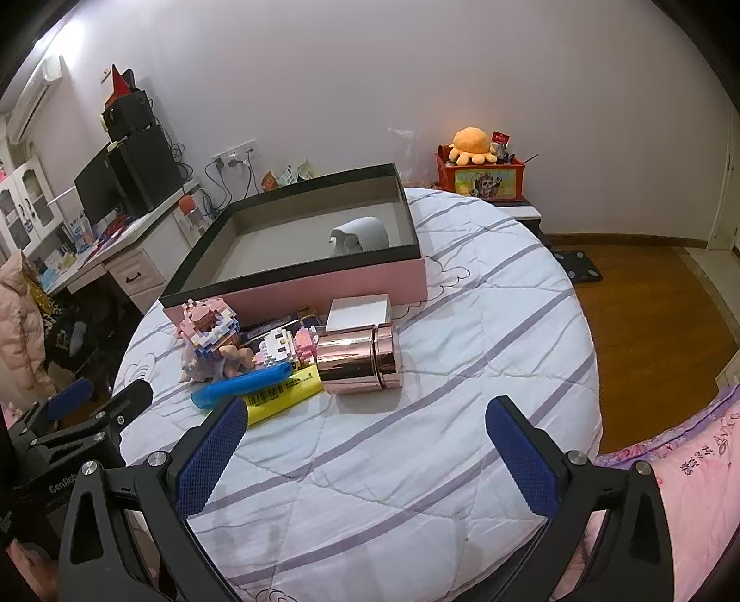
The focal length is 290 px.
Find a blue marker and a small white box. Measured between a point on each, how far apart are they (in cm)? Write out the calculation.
Blue marker: at (204, 398), depth ≈ 20.6 cm
Small white box: at (350, 312), depth ≈ 23.6 cm
Offset in the image plane ≈ 14.3 cm
Depth offset = 23.6 - 20.6 = 3.0 cm
Straight-line distance = √(offset in the image plane² + depth offset²) = √(14.3² + 3.0²) = 14.6 cm
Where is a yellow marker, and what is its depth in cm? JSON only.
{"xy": [266, 402], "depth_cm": 20.1}
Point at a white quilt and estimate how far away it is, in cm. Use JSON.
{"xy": [389, 496], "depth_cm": 14.6}
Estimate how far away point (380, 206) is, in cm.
39.8
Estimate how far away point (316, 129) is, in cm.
101.2
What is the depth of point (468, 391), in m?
0.184
